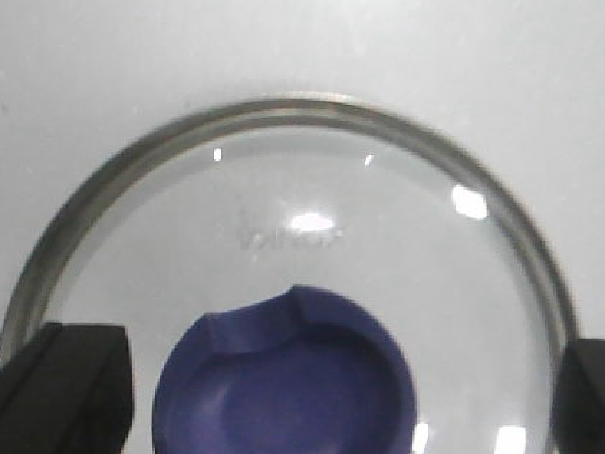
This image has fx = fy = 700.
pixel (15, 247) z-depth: 8.8 inches
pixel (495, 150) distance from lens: 8.7 inches
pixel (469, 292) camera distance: 8.6 inches
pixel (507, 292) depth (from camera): 8.5 inches
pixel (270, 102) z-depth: 8.8 inches
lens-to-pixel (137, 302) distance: 8.7 inches
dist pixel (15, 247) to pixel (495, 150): 6.0 inches
